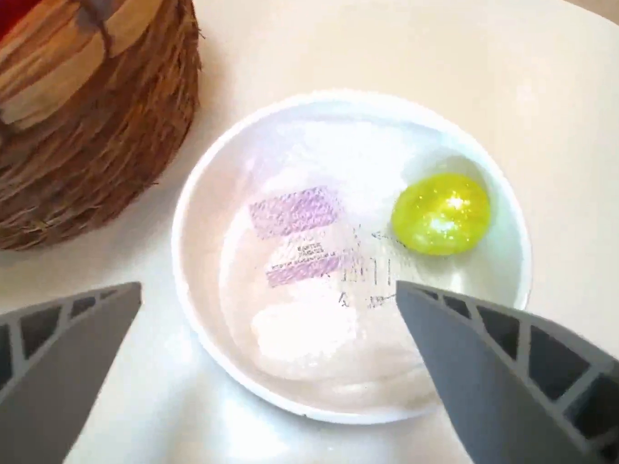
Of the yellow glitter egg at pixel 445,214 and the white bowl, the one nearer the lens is the yellow glitter egg.
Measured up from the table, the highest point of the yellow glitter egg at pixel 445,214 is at 51 mm.
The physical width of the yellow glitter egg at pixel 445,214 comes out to 40 mm.
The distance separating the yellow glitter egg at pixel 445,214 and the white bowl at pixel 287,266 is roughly 74 mm.
